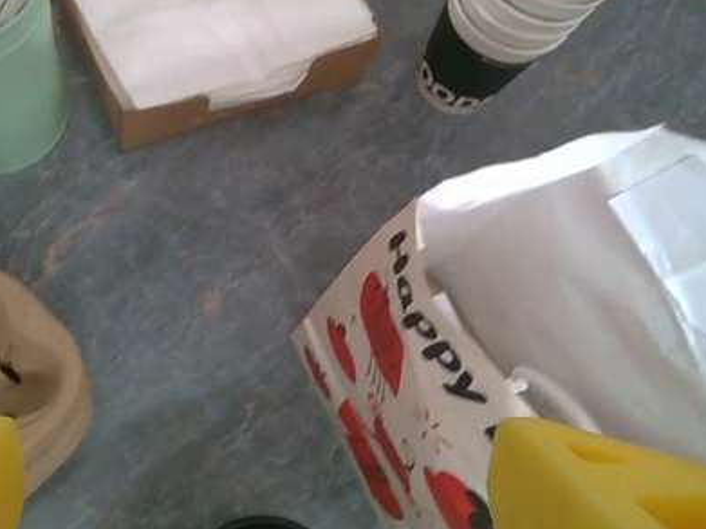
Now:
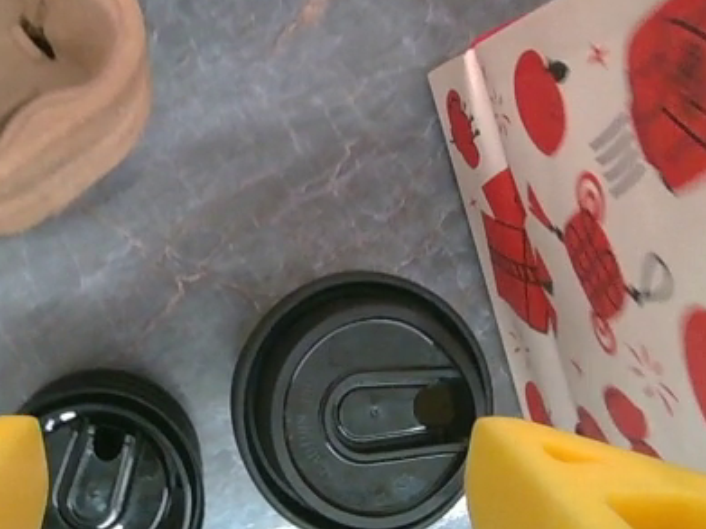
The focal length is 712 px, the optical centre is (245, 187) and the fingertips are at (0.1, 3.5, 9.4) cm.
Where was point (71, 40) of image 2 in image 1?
[31, 371]
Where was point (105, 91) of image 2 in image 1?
[58, 412]
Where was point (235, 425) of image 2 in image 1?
out of view
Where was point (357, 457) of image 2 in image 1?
out of view
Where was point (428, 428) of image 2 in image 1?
out of view
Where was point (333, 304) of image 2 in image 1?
out of view
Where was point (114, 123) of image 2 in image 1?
[66, 429]
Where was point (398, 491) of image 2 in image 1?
out of view
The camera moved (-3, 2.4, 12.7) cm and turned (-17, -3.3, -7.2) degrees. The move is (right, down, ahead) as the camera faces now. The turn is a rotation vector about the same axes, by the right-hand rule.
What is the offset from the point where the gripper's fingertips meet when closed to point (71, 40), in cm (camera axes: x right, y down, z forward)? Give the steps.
Match in image 1: (31, 371)
Lens distortion: small
Without the rotation = (31, 371) rotated by (17, 3.3, 7.2) degrees = (73, 131)
Shift in y = 131 - 40 = 91 px
Pixels from centre = 131 - 187 = -56 px
Depth = (focal length * move down - pixels from centre * move ahead) / shift = (712 * 2.4 - (-56) * 12.7) / 91 = (1708.8 - (-711.2)) / 91 = 2420 / 91 = 26.6 cm
Right of the camera = (x - centre x) * depth / focal length = (71 - 245) * 26.6 / 712 = -6.5 cm
Down from the camera = (y - centre y) * depth / focal length = (40 - 187) * 26.6 / 712 = -5.5 cm
From the fingertips = (right, down, depth) - fingertips = (-6.5, -5.5, 26.6) - (0.1, 3.5, 9.4) = (-6.6, -9.0, 17.2) cm
If I closed now, would that point be between the fingertips? no
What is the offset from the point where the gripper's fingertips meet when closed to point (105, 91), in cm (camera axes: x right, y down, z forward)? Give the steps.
Match in image 1: (58, 412)
Lens distortion: small
Without the rotation = (58, 412) rotated by (17, 3.3, 7.2) degrees = (96, 172)
Shift in y = 172 - 91 = 81 px
Pixels from centre = 172 - 187 = -15 px
Depth = (focal length * move down - pixels from centre * move ahead) / shift = (712 * 2.4 - (-15) * 12.7) / 81 = (1708.8 - (-190.5)) / 81 = 1899.3 / 81 = 23.4 cm
Right of the camera = (x - centre x) * depth / focal length = (105 - 245) * 23.4 / 712 = -4.6 cm
Down from the camera = (y - centre y) * depth / focal length = (91 - 187) * 23.4 / 712 = -3.2 cm
From the fingertips = (right, down, depth) - fingertips = (-4.6, -3.2, 23.4) - (0.1, 3.5, 9.4) = (-4.7, -6.7, 14.0) cm
If I closed now, would that point be between the fingertips? no
